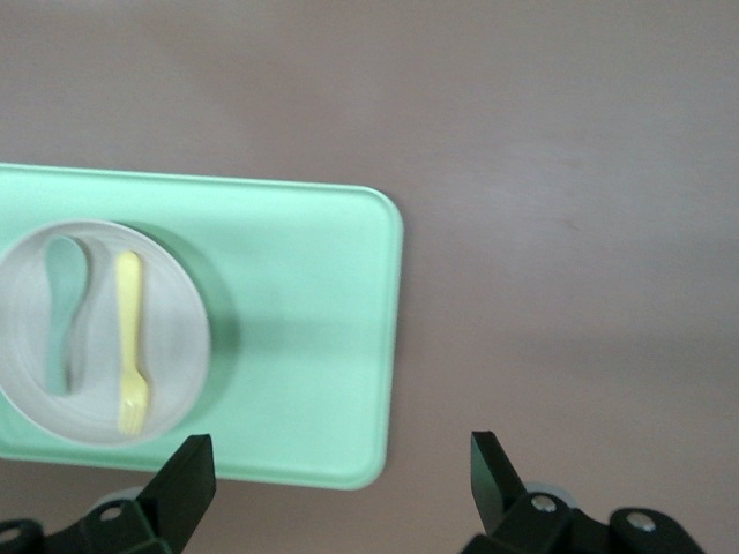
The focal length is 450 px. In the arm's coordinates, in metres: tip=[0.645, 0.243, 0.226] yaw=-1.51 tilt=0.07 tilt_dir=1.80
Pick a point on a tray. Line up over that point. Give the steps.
Tray: pixel (291, 262)
Going straight down, the gripper lands at: (374, 316)
Error right in the image ≈ -0.070 m
Error up in the image ≈ 0.046 m
Image right, in the arm's axes = (cos(yaw), sin(yaw)) = (cos(-1.51), sin(-1.51)) = (0.061, -0.998)
Image up, in the arm's axes = (-sin(yaw), cos(yaw)) = (0.998, 0.061)
Move = error right × image right + error up × image up = -0.070 × (0.061, -0.998) + 0.046 × (0.998, 0.061) = (0.042, 0.073) m
Target = tip + move = (0.645, 0.243) + (0.042, 0.073) = (0.687, 0.316) m
Distance to move = √(0.042² + 0.073²) = 0.084 m
Lined up already (within 0.02 m)? 0.084 ≥ 0.02, so no
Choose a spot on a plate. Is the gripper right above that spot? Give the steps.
Plate: pixel (176, 337)
Going straight down, the gripper lands at: (374, 316)
Error right in the image ≈ -0.175 m
Error up in the image ≈ -0.019 m
Image right, in the arm's axes = (cos(yaw), sin(yaw)) = (cos(-1.51), sin(-1.51)) = (0.061, -0.998)
Image up, in the arm's axes = (-sin(yaw), cos(yaw)) = (0.998, 0.061)
Move = error right × image right + error up × image up = -0.175 × (0.061, -0.998) + (-0.019) × (0.998, 0.061) = (-0.030, 0.173) m
Target = tip + move = (0.645, 0.243) + (-0.030, 0.173) = (0.615, 0.416) m
Distance to move = √((-0.030)² + 0.173²) = 0.176 m
Lined up (within 0.02 m)? 0.176 ≥ 0.02, so no
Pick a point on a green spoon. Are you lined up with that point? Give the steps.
Green spoon: pixel (65, 256)
Going straight down, the gripper lands at: (374, 316)
Error right in the image ≈ -0.258 m
Error up in the image ≈ 0.054 m
Image right, in the arm's axes = (cos(yaw), sin(yaw)) = (cos(-1.51), sin(-1.51)) = (0.061, -0.998)
Image up, in the arm's axes = (-sin(yaw), cos(yaw)) = (0.998, 0.061)
Move = error right × image right + error up × image up = -0.258 × (0.061, -0.998) + 0.054 × (0.998, 0.061) = (0.038, 0.261) m
Target = tip + move = (0.645, 0.243) + (0.038, 0.261) = (0.683, 0.504) m
Distance to move = √(0.038² + 0.261²) = 0.264 m
Lined up (within 0.02 m)? 0.264 ≥ 0.02, so no
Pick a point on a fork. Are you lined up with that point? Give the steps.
Fork: pixel (129, 271)
Going straight down, the gripper lands at: (374, 316)
Error right in the image ≈ -0.209 m
Error up in the image ≈ 0.040 m
Image right, in the arm's axes = (cos(yaw), sin(yaw)) = (cos(-1.51), sin(-1.51)) = (0.061, -0.998)
Image up, in the arm's axes = (-sin(yaw), cos(yaw)) = (0.998, 0.061)
Move = error right × image right + error up × image up = -0.209 × (0.061, -0.998) + 0.040 × (0.998, 0.061) = (0.027, 0.211) m
Target = tip + move = (0.645, 0.243) + (0.027, 0.211) = (0.672, 0.454) m
Distance to move = √(0.027² + 0.211²) = 0.213 m
Lined up (within 0.02 m)? 0.213 ≥ 0.02, so no
